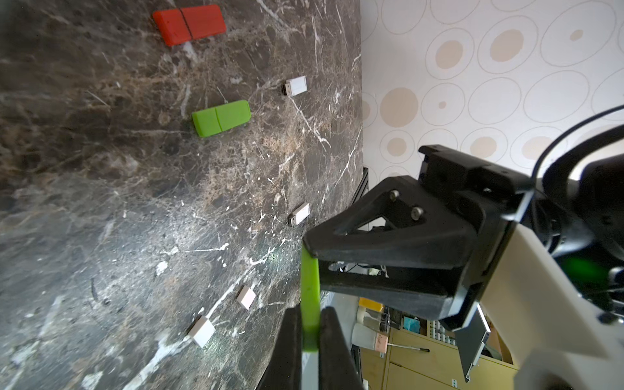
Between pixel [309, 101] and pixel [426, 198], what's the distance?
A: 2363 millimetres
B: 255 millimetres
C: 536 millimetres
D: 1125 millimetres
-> B
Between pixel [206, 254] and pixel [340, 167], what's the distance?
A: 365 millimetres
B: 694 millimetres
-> A
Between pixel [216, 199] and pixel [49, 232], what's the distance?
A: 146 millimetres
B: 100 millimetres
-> B
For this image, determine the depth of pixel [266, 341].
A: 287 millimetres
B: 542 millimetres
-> A
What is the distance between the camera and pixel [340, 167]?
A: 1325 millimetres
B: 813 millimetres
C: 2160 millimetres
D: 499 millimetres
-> D
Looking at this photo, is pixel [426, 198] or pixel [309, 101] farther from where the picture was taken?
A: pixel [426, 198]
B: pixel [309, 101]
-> B
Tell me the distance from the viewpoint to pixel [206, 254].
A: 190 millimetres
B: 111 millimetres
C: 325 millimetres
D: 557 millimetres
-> A
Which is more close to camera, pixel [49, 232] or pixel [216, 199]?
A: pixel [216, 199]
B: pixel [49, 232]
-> B
